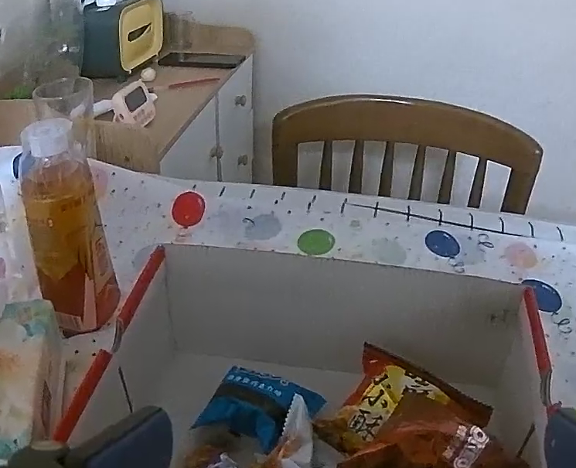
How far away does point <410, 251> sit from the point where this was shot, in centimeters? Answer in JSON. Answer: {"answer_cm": 60.3}
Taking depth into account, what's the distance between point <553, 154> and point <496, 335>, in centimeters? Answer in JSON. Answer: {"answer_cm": 98.2}
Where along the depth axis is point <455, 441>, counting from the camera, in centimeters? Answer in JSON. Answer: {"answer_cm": 28.1}
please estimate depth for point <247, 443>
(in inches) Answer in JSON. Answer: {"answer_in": 15.1}
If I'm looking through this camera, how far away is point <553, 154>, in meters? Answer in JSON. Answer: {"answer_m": 1.236}
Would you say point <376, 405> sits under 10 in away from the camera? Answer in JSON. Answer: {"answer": false}
